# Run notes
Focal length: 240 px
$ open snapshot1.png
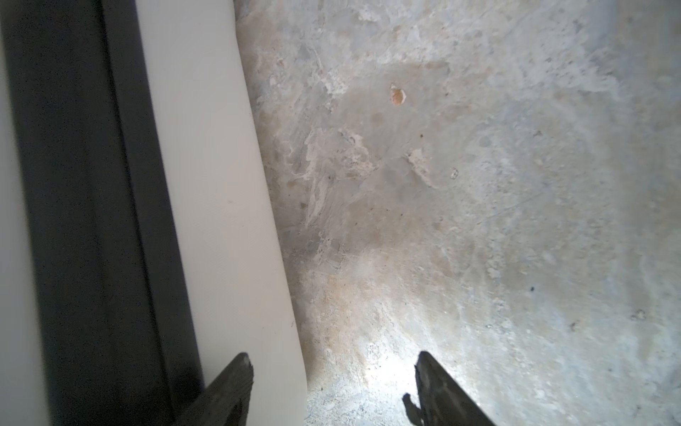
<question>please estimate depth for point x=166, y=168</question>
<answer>9.1 centimetres.</answer>
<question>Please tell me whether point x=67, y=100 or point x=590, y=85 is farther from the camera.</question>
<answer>Point x=590, y=85.</answer>
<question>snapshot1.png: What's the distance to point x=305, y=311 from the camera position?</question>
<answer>17.4 centimetres.</answer>
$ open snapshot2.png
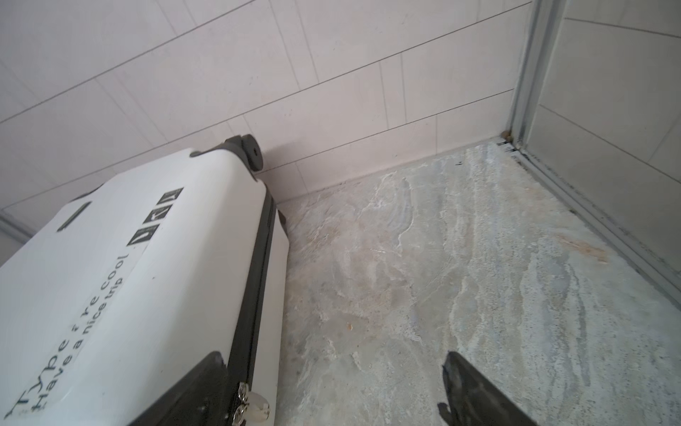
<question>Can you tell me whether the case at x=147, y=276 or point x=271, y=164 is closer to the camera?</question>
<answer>The case at x=147, y=276.</answer>
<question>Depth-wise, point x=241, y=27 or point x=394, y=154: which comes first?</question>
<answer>Point x=241, y=27.</answer>
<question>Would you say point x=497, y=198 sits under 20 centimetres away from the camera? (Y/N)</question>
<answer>N.</answer>
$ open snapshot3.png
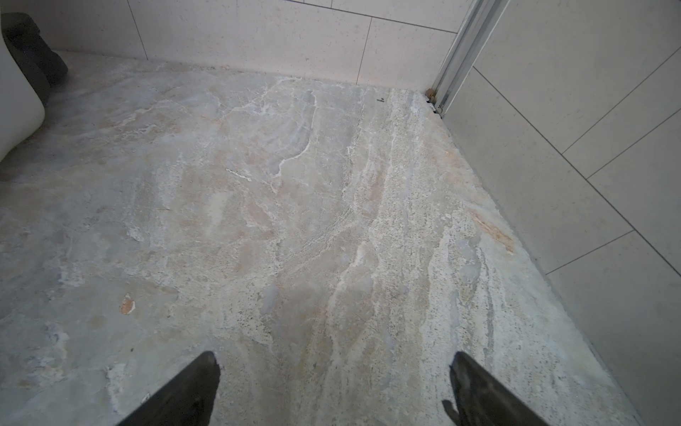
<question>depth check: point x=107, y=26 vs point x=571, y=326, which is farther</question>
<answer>Point x=107, y=26.</answer>
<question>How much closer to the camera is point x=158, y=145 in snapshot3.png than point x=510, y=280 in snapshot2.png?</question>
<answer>7.6 centimetres.</answer>
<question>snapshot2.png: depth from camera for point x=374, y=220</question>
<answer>44.8 centimetres.</answer>
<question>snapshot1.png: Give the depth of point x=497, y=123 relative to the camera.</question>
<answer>12.2 centimetres.</answer>
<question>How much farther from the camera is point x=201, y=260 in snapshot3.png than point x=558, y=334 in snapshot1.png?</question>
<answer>6.1 centimetres.</answer>
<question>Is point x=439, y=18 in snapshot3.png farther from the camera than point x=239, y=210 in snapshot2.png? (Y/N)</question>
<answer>Y.</answer>
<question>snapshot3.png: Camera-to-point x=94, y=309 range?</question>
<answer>14.8 centimetres.</answer>
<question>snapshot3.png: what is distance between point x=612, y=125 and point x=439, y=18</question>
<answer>25.7 centimetres.</answer>
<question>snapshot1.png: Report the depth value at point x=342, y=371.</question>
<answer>16.4 centimetres.</answer>
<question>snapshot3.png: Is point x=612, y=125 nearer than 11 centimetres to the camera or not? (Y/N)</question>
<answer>N.</answer>
